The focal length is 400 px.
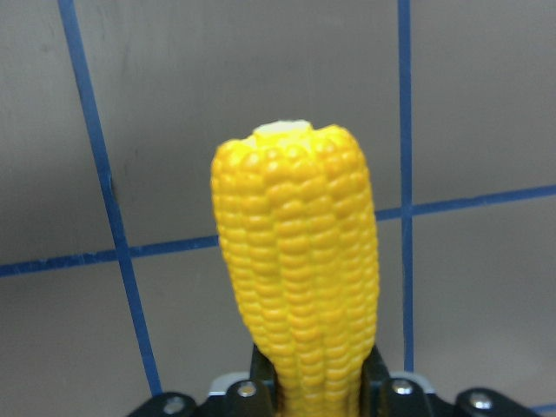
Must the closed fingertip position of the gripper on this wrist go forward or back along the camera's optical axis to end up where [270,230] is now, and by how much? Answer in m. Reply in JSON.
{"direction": "back", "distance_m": 0.053}

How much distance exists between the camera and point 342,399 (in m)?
0.131

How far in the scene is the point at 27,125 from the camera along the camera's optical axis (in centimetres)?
28.4

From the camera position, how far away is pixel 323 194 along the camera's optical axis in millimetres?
105

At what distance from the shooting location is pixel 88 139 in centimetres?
29.1

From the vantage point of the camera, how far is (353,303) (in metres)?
0.120

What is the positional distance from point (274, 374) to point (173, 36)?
0.795ft

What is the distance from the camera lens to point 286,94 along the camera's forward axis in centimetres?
30.1

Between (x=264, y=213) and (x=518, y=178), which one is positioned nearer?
(x=264, y=213)

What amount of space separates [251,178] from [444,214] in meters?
0.284

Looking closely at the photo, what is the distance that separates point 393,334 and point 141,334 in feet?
0.740

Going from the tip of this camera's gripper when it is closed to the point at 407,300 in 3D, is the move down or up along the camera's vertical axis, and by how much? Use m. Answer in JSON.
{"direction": "down", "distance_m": 0.025}

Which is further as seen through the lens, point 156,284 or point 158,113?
point 156,284

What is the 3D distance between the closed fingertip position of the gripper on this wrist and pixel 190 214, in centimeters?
18.5

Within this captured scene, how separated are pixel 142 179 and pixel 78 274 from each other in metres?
0.093

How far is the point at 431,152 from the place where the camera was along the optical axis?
329mm

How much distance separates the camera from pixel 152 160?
0.301 metres

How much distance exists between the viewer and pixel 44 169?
0.293 m

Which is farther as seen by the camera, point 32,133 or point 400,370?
point 400,370

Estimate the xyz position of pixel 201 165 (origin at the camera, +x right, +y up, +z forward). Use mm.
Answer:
(-62, 32, 307)

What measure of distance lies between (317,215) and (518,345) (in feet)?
1.278

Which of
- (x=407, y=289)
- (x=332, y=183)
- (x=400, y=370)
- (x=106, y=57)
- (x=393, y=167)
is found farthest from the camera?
(x=400, y=370)

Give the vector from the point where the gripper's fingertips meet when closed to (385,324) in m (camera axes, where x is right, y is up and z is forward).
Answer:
(0.083, -0.048, 0.208)

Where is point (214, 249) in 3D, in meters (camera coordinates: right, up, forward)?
(-0.055, -0.034, 0.327)

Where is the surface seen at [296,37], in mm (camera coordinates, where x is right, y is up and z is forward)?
(11, 123, 291)

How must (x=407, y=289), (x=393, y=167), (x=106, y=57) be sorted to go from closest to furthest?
(x=106, y=57), (x=393, y=167), (x=407, y=289)

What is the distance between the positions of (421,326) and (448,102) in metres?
0.202
